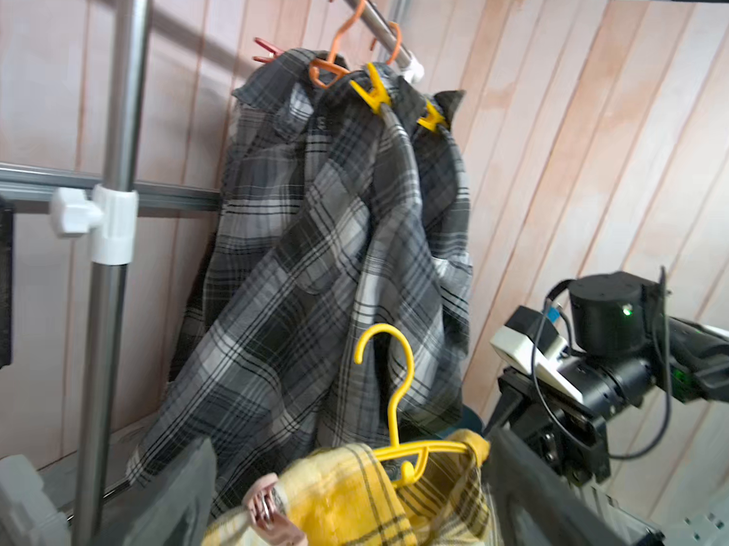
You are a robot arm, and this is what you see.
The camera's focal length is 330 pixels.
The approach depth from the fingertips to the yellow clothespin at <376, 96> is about 27.8 cm.
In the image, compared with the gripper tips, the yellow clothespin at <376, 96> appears higher.
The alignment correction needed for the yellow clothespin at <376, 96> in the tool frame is 2.2 cm right and 7.3 cm up.
